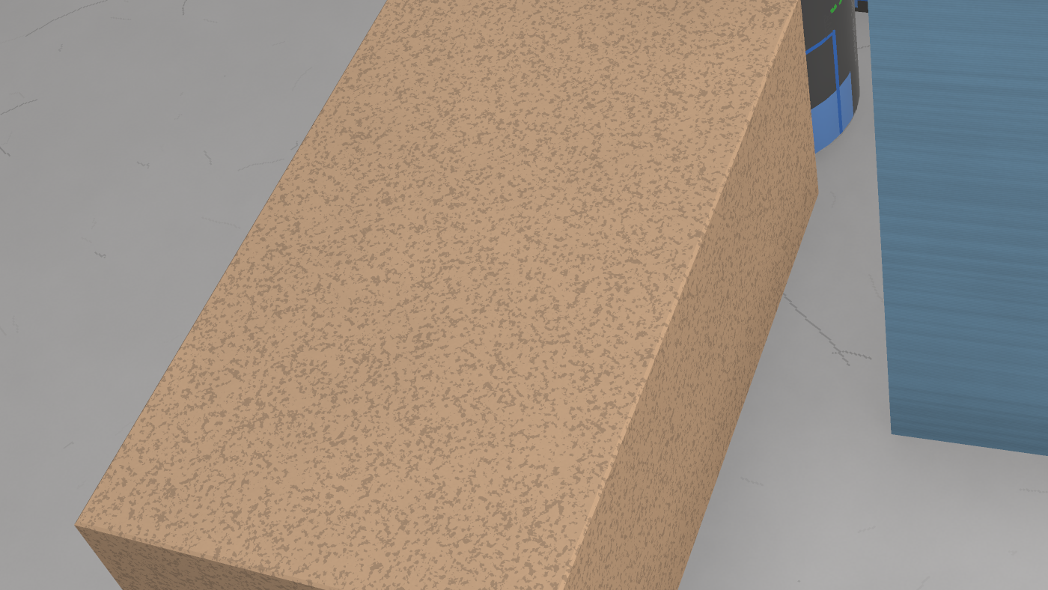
**Question:** I need to know which of the point at (198, 506) and the point at (188, 323) is farther from the camera.
**Answer:** point at (188, 323)

**Question:** Ranking the point at (880, 301) and the point at (522, 281) by distance from the camera, which comes out farther?
**Answer:** point at (880, 301)

**Question:** What's the camera depth reading for the point at (830, 302)? Answer in cm.
**Answer:** 54.3

**Question:** I want to know how far the point at (188, 323) is from the point at (830, 302). Answer in cm.
**Answer:** 22.1

**Question:** the depth at the point at (691, 483)? Answer in cm.
**Answer:** 48.2

**Question:** Distance between the point at (880, 301) and the point at (691, 483) please
Answer in cm.
**Answer:** 10.1

**Question:** What's the camera's distance to the point at (1010, 438)? Answer in cm.
**Answer:** 49.0

